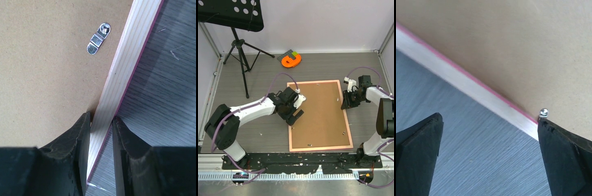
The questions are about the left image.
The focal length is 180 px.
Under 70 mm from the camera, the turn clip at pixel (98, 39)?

No

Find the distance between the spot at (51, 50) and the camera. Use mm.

About 147 mm

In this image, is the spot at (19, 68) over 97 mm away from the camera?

Yes

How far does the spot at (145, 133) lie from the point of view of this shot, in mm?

About 151 mm

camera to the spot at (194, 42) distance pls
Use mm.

About 111 mm

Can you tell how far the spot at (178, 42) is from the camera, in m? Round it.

About 0.11 m

